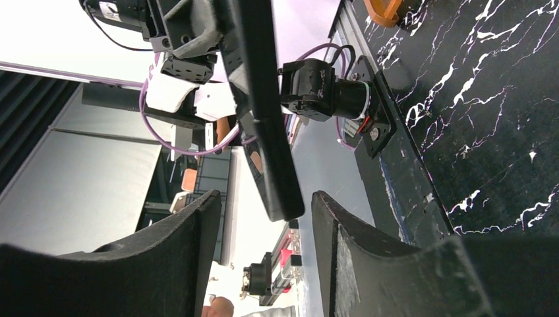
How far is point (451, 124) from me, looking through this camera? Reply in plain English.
Close to 29.5cm.

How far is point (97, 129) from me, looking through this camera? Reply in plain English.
Close to 301.8cm.

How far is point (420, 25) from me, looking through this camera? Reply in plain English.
Close to 36.6cm.

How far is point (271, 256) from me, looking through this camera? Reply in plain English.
Close to 104.1cm.

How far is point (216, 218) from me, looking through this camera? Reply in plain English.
Close to 13.5cm.

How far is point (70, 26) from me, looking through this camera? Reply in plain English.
Close to 66.3cm.

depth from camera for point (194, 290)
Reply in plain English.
That's 9.9cm.

